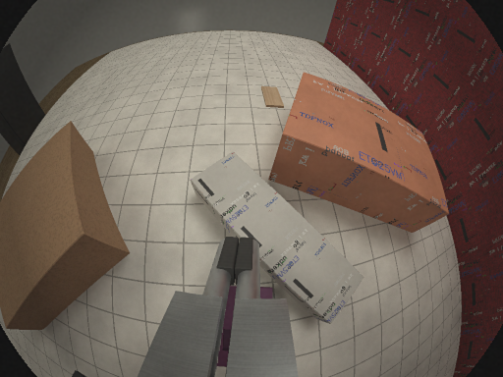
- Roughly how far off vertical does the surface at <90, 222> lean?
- 0 deg
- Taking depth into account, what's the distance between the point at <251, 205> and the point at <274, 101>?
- 8.8in
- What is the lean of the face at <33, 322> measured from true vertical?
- 0 deg
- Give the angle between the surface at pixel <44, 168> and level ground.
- 0 deg
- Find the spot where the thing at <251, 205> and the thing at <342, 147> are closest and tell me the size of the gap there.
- 0.8in
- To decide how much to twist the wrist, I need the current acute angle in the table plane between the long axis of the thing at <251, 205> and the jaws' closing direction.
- 45 deg
